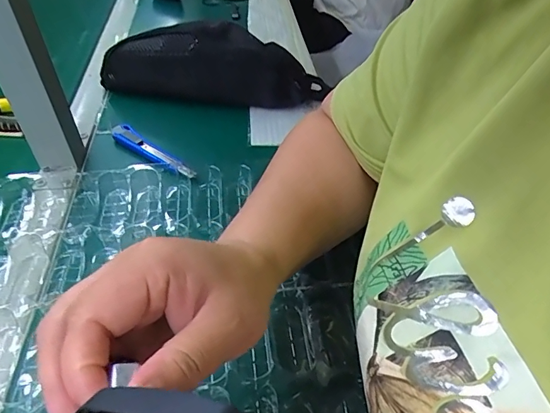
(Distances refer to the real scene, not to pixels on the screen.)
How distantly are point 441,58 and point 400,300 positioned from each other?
0.130 m

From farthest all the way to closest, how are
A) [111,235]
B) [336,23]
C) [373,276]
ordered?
[336,23] > [111,235] > [373,276]

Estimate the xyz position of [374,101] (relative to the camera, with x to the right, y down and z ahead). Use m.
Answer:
(0.070, -0.073, 0.304)

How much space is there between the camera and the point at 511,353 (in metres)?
0.198

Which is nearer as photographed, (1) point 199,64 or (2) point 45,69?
(2) point 45,69

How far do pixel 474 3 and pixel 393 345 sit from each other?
0.579 feet

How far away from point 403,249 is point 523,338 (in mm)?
69

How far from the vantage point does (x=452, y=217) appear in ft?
0.718

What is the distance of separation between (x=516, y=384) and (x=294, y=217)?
153mm

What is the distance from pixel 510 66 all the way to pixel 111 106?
1.586ft

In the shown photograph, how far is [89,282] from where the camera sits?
20.2cm

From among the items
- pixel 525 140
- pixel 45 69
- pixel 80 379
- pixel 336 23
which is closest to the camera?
pixel 80 379

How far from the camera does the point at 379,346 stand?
239mm

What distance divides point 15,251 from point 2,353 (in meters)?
0.106

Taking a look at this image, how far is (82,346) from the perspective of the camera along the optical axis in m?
0.177

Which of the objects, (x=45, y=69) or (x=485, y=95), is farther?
(x=45, y=69)

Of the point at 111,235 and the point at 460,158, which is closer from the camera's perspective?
the point at 460,158

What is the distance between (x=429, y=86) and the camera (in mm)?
241

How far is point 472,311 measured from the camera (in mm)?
210

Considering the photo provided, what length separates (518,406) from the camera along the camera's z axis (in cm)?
18.9

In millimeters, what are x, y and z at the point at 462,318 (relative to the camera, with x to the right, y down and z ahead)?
(92, 55, 213)

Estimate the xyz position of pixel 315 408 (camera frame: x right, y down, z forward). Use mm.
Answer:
(29, 143, 308)

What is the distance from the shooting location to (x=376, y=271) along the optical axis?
0.820 feet
